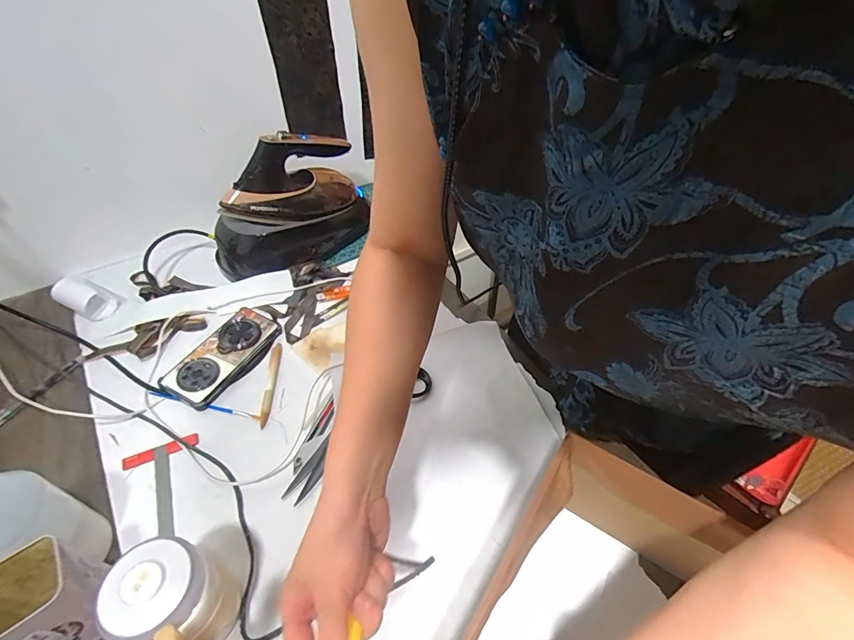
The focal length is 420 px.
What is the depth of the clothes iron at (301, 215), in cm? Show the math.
Edge pixels: (218, 207), (370, 207)
Real span across the line of sight: about 28.6 cm
Apparent span = 370 - 218 = 152 px
Distance = focal length * real span / apparent span = 420 * 28.6 / 152 = 79.0 cm
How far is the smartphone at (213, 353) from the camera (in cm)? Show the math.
Edge pixels: (178, 399), (272, 319)
Real span across the line of sight: about 18.9 cm
Apparent span = sqrt((272 - 178)^2 + (399 - 319)^2) = 123 px
Distance = focal length * real span / apparent span = 420 * 18.9 / 123 = 64.5 cm
